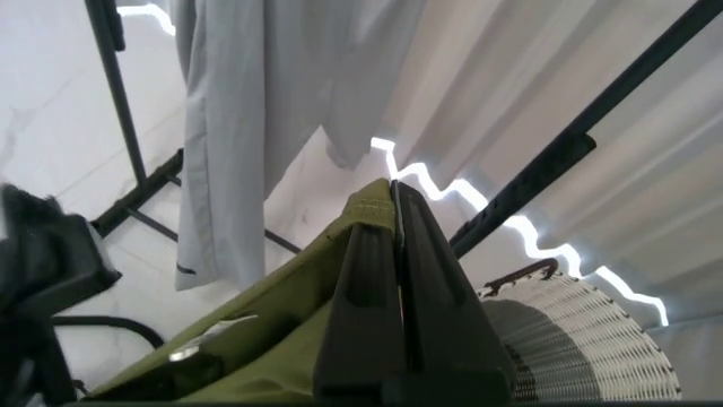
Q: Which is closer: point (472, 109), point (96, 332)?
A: Point (96, 332)
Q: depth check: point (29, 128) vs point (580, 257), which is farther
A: Point (580, 257)
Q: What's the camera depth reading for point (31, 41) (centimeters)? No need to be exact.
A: 114 cm
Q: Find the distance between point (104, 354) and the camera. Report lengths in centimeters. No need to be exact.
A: 77 cm
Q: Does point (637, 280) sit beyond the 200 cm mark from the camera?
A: No
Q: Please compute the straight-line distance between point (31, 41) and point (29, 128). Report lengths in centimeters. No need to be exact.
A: 37 cm
